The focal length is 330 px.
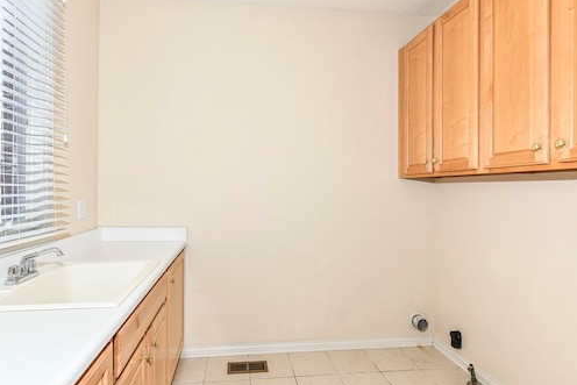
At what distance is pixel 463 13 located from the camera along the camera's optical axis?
1962mm

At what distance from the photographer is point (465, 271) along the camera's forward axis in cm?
248

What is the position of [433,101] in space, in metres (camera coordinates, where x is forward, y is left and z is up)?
(2.28, -0.94, 0.60)

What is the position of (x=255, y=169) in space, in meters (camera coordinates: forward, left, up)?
(2.51, 0.26, 0.18)

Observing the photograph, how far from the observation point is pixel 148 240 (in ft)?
7.74

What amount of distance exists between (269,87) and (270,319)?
5.83 feet

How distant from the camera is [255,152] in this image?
2510mm

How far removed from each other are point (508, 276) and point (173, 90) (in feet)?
8.26

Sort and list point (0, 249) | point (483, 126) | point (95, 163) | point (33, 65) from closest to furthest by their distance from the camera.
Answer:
1. point (0, 249)
2. point (33, 65)
3. point (483, 126)
4. point (95, 163)

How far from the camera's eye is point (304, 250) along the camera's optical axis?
8.54 ft

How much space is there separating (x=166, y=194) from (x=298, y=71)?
1376mm

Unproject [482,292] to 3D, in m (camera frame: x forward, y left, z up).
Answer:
(2.33, -1.26, -0.66)

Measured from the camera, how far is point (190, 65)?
2.40 m

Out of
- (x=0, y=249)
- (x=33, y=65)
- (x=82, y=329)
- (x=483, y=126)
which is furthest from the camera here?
(x=483, y=126)

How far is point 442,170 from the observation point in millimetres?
2178

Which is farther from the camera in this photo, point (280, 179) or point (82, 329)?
point (280, 179)

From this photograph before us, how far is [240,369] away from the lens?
2305 millimetres

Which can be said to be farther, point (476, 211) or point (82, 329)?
point (476, 211)

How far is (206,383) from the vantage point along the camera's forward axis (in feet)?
6.99

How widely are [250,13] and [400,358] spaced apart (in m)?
2.83

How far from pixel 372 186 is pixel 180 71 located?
172 cm

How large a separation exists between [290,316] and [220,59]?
6.68 ft

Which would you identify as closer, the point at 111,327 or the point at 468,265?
the point at 111,327
